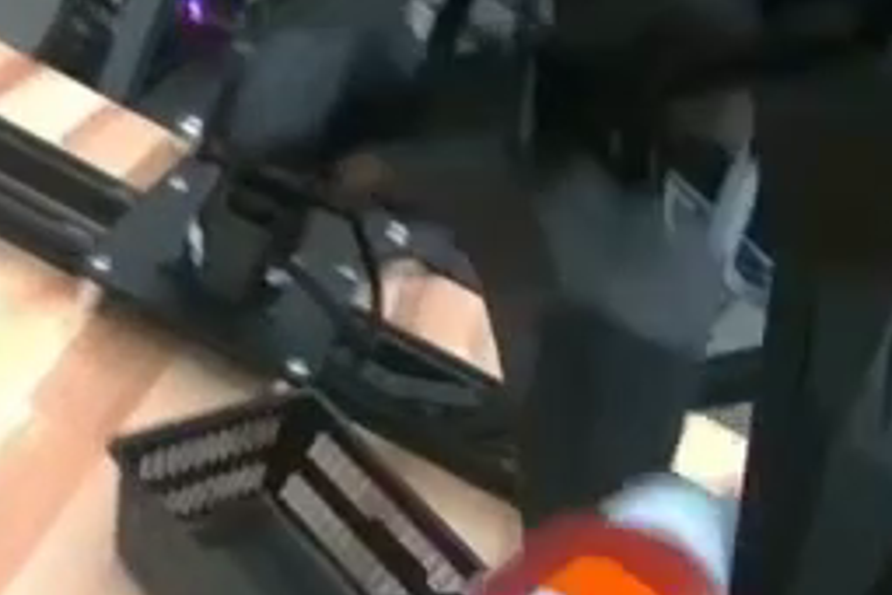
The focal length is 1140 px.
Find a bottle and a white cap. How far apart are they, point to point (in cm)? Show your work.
Bottle: pixel (606, 593), depth ≈ 12.5 cm
White cap: pixel (659, 505), depth ≈ 14.4 cm
Gap across the image ≈ 1.4 cm
Depth gap = 14.4 − 12.5 = 1.9 cm
Straight-line distance = √(gap across the image² + depth gap²) = √(1.4² + 1.9²) = 2.4 cm
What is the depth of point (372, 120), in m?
0.182
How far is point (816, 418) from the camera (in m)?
0.134
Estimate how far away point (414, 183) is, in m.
0.175
